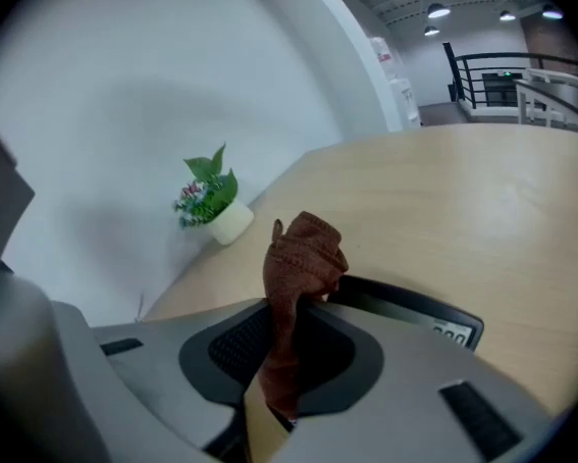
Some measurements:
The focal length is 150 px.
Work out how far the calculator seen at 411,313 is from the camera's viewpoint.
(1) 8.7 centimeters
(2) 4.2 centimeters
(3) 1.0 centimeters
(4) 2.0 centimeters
(1) 8.7 centimeters
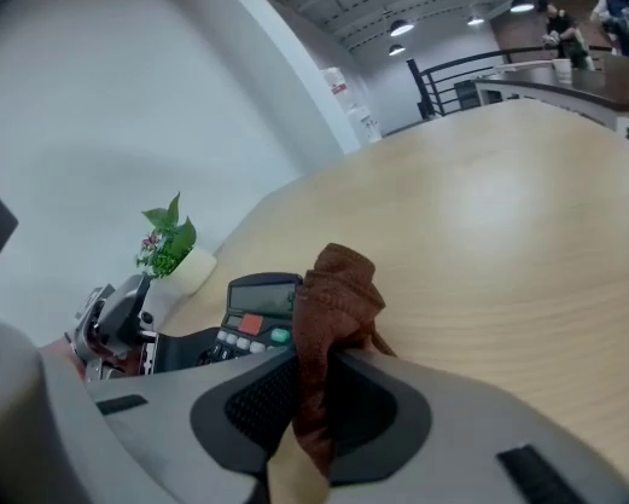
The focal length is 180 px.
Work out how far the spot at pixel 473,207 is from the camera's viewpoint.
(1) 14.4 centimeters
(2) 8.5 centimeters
(1) 14.4 centimeters
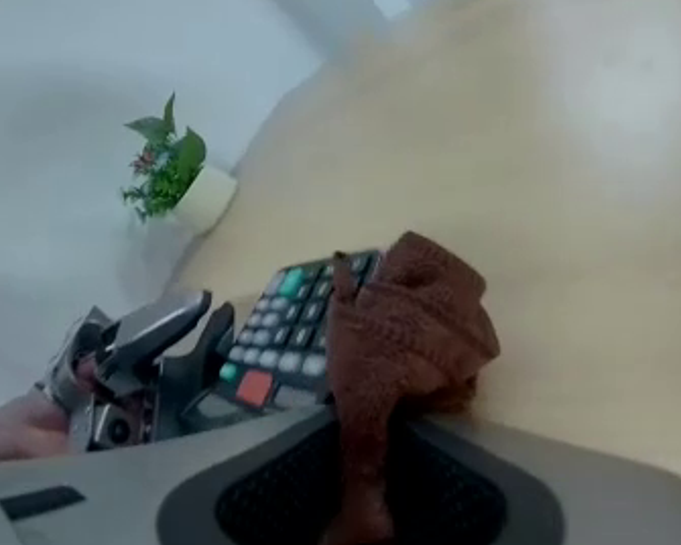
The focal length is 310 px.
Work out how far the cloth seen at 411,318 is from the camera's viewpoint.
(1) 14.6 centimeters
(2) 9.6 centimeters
(2) 9.6 centimeters
